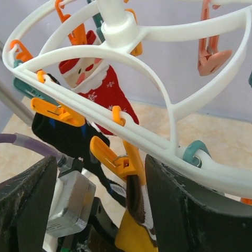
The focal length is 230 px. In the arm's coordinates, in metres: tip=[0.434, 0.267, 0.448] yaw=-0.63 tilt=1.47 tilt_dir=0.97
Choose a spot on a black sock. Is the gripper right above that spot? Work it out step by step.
Black sock: at (62, 131)
Spot straight below the gripper: (156, 243)
Gap right in the image ≈ -0.064 m
Gap up in the image ≈ 0.071 m
Image right, in the arm's axes = (cos(yaw), sin(yaw)) = (cos(-0.63), sin(-0.63)) = (0.808, -0.589)
Image up, in the arm's axes = (-sin(yaw), cos(yaw)) = (0.589, 0.808)
Move = gap right × image right + gap up × image up = -0.064 × (0.808, -0.589) + 0.071 × (0.589, 0.808) = (-0.010, 0.095) m
Target = tip + move = (0.434, 0.267) + (-0.010, 0.095) = (0.424, 0.362) m
Length of the move = √((-0.010)² + 0.095²) = 0.096 m
Lined up (within 0.02 m)? 0.096 ≥ 0.02, so no
